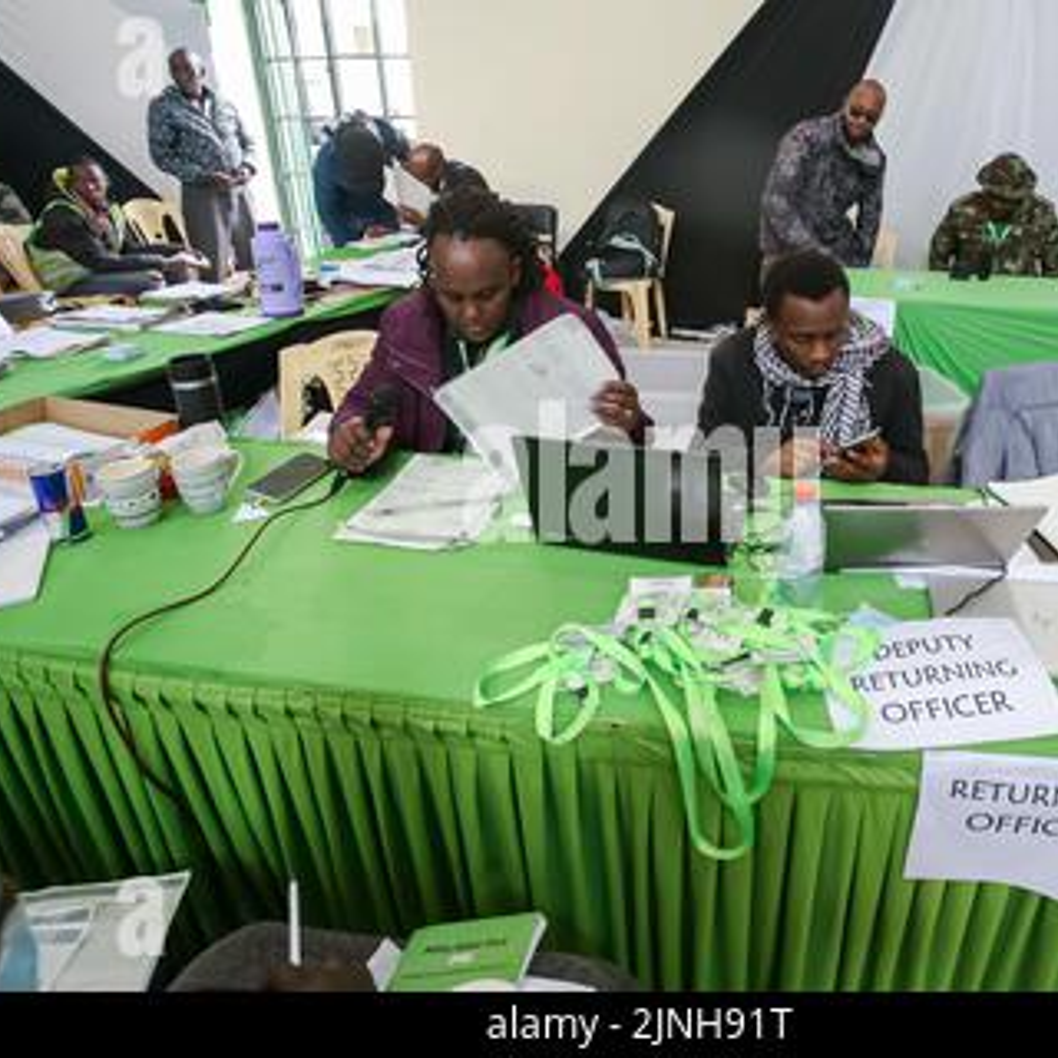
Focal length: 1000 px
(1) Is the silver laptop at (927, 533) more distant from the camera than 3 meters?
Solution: Nope.
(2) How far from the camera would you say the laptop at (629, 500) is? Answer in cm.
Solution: 145.1 centimeters.
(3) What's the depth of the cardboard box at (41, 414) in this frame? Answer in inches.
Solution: 76.7 inches.
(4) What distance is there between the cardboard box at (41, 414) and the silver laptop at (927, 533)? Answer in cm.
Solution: 168.6 centimeters.
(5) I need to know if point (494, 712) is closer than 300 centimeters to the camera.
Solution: Yep.
